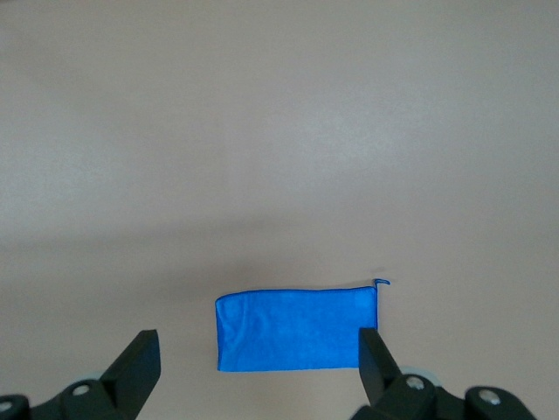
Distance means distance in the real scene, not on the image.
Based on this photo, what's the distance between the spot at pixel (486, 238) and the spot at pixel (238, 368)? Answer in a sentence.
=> A straight line from the spot at pixel (486, 238) to the spot at pixel (238, 368) would be 50.2 cm long.
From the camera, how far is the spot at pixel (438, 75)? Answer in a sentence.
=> Looking through the camera, the spot at pixel (438, 75) is about 55.2 cm away.
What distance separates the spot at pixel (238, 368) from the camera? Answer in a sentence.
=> The camera's distance to the spot at pixel (238, 368) comes out to 62.3 cm.
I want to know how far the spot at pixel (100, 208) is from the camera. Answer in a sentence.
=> The distance from the camera to the spot at pixel (100, 208) is 60.5 cm.
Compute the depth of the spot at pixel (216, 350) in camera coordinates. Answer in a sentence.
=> Seen from the camera, the spot at pixel (216, 350) lies at a depth of 62.8 cm.
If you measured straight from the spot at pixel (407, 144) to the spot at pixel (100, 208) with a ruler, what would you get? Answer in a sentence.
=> distance from the spot at pixel (407, 144) to the spot at pixel (100, 208) is roughly 54.9 cm
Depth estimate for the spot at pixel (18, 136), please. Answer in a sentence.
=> The range from the camera to the spot at pixel (18, 136) is 59.5 cm.
